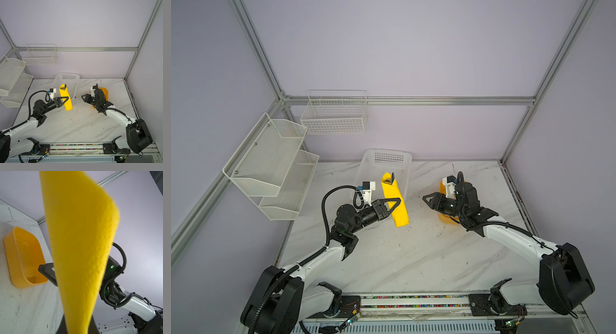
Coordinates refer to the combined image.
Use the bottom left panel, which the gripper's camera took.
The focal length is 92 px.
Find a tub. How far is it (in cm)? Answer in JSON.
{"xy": [14, 272], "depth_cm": 32.3}
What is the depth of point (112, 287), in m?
0.29
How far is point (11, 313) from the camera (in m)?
0.29
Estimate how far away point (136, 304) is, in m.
0.33
